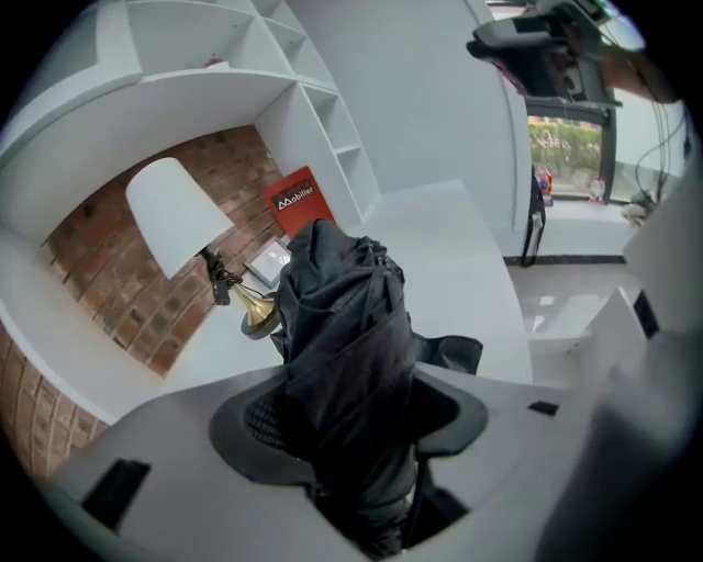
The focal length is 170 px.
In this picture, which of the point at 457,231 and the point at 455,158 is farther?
the point at 455,158

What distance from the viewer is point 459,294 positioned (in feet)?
0.735

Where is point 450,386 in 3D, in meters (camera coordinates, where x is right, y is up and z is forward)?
(0.049, -0.053, 0.066)

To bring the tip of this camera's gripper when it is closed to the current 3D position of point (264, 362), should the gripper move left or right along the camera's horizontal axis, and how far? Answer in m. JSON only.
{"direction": "left", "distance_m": 0.173}

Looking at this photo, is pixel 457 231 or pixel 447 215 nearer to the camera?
pixel 457 231

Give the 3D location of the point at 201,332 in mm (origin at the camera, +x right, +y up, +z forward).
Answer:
(-375, -131, 322)

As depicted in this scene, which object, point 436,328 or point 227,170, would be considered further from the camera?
point 227,170

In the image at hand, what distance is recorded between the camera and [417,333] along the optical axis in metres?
0.210

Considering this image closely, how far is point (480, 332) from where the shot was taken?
0.172 meters

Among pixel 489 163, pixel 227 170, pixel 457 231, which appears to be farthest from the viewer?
pixel 489 163

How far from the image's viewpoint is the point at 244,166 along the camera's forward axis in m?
0.478

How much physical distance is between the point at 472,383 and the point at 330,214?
0.600 metres

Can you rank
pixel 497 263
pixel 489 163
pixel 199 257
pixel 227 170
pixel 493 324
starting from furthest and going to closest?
pixel 489 163
pixel 227 170
pixel 199 257
pixel 497 263
pixel 493 324

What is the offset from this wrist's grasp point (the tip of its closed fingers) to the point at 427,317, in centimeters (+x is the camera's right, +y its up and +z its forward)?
(10.1, 0.0, 11.1)

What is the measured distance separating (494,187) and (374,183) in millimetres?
635

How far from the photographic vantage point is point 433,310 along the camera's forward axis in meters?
0.226

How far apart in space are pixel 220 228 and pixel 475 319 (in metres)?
0.409

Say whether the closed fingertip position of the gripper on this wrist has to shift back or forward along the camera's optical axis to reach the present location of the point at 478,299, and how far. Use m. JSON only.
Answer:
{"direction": "forward", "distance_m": 0.095}

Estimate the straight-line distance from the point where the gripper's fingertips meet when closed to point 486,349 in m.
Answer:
0.159

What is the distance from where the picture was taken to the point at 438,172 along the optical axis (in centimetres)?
68.4

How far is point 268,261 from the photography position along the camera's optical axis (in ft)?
1.600

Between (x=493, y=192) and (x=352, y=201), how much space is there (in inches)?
30.23

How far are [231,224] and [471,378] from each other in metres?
0.377

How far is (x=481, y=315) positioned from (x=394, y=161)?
33.13 inches

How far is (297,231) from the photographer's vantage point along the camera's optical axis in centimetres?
54.6

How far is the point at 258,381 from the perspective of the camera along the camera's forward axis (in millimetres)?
73

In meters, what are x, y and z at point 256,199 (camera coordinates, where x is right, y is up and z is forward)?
(-0.355, 0.304, 0.536)
